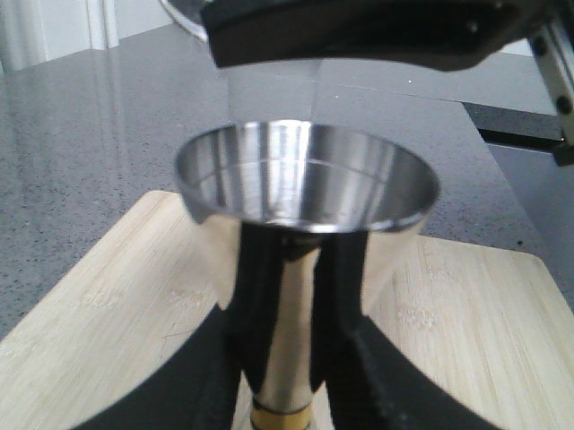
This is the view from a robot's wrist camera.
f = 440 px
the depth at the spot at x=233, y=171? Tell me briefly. Around 105mm.
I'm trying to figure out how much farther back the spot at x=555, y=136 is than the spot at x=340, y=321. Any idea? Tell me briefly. By about 644mm.
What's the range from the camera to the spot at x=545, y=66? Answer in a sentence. The camera is 109mm from the spot at x=545, y=66.
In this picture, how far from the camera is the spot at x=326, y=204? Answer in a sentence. Its depth is about 111mm.
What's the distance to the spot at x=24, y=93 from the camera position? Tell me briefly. Looks like 540mm.
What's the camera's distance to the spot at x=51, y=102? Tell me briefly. 523mm.
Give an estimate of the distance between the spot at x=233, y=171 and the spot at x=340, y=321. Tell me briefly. About 45mm.
